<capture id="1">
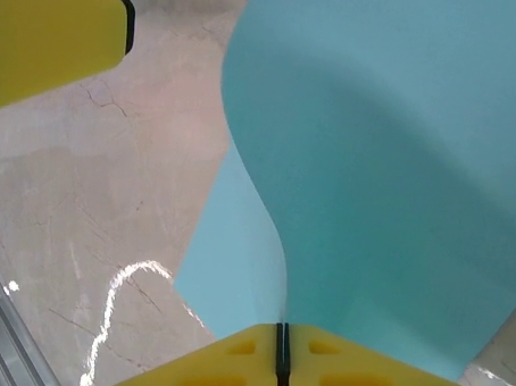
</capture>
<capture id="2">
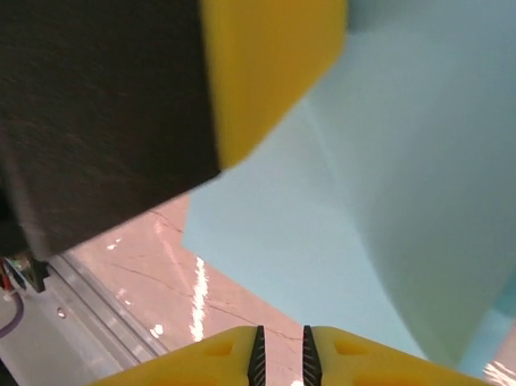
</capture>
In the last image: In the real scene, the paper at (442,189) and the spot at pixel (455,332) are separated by 3.8 cm, point to point.
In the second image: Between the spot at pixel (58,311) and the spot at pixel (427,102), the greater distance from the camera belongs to the spot at pixel (58,311).
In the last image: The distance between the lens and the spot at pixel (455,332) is 10.6 cm.
